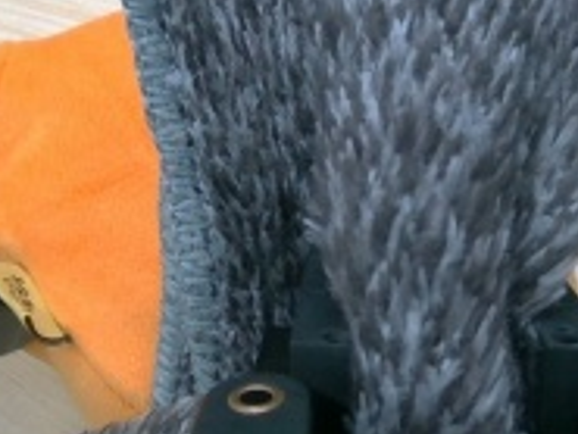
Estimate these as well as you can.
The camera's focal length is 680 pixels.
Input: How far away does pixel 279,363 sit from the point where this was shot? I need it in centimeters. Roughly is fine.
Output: ~9 cm
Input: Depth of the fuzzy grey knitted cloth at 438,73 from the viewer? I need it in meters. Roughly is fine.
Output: ~0.07 m
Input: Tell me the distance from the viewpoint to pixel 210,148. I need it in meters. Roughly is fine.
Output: ~0.10 m
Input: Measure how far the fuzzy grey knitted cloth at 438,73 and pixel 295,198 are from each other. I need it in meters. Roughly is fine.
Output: ~0.03 m
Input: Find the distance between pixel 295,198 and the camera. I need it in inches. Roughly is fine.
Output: ~4 in
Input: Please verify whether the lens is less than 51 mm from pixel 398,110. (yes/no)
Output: no
